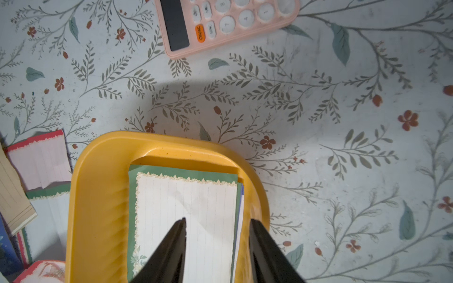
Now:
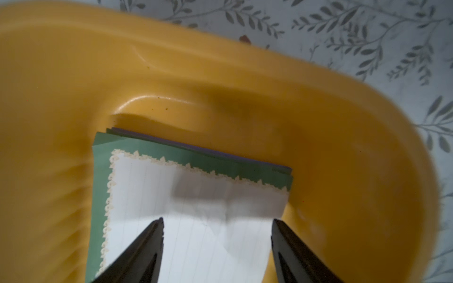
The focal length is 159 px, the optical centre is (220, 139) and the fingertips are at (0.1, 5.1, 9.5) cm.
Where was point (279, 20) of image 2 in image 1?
[235, 96]
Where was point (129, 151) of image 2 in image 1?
[144, 172]
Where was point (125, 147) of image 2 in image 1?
[143, 170]
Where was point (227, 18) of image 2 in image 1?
[205, 98]
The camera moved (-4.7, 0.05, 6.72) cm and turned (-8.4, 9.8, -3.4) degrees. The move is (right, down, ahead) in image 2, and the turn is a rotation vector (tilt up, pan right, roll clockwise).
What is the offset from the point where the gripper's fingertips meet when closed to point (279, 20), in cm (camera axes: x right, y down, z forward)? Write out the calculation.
Same point in image 1: (235, 96)
Lens distortion: small
Without the rotation = (235, 96) rotated by (8.4, -9.8, 3.4) degrees = (211, 70)
Disparity in x = 211 - 279 = -68 px
Pixels from centre = 211 - 220 = -9 px
Depth = (focal length * move right - pixels from centre * move ahead) / disparity = (159 * (-4.7) - (-9) * 6.72) / (-68) = (-747.3 - (-60.48)) / (-68) = -686.82 / (-68) = 10.1 cm
Right of the camera ~ 3.8 cm
Down from the camera ~ -7.0 cm
From the fingertips = (right, down, depth) - fingertips = (3.8, -7.0, 10.1) - (0.1, 5.1, 9.5) = (3.7, -12.1, 0.6) cm
If I closed now, would that point be between the fingertips? no
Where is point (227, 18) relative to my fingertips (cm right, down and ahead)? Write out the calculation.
Same point in image 1: (205, 98)
Lens distortion: small
Without the rotation = (205, 98) rotated by (8.4, -9.8, 3.4) degrees = (179, 68)
Disparity in y = 68 - 18 = 50 px
Pixels from centre = 68 - 139 = -71 px
Depth = (focal length * move down - pixels from centre * move ahead) / disparity = (159 * 0.05 - (-71) * 6.72) / 50 = (7.95 - (-477.12)) / 50 = 485.07 / 50 = 9.7 cm
Right of the camera ~ 0.4 cm
Down from the camera ~ -6.9 cm
From the fingertips = (right, down, depth) - fingertips = (0.4, -6.9, 9.7) - (0.1, 5.1, 9.5) = (0.3, -12.0, 0.2) cm
If I closed now, would that point be between the fingertips? no
